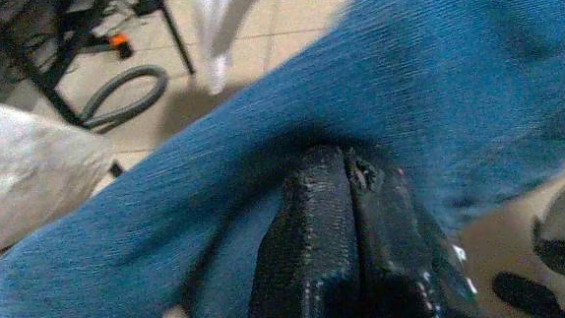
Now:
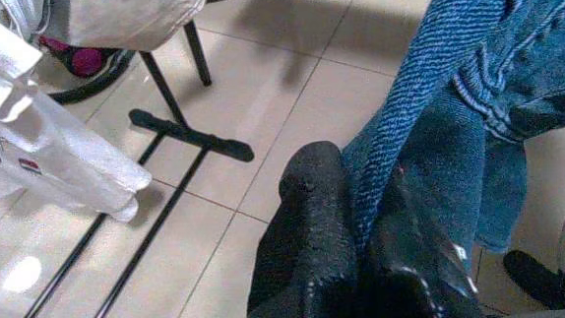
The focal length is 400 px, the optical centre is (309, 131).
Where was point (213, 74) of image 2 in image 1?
hidden
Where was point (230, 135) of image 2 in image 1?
hidden
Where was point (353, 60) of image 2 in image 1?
hidden
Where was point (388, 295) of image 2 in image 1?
on the gripper
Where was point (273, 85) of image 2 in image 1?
hidden
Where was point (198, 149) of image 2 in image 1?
hidden
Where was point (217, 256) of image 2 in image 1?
out of view
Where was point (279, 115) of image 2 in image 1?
hidden
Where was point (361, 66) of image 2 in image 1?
hidden
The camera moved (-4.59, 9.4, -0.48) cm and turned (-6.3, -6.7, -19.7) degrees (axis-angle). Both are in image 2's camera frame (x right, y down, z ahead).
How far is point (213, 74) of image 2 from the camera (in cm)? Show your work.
Same point in image 1: hidden, so can't triangulate
Estimated depth ≈ 122.8 cm
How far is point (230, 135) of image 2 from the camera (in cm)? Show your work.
Same point in image 1: hidden, so can't triangulate
Estimated depth ≈ 107.8 cm
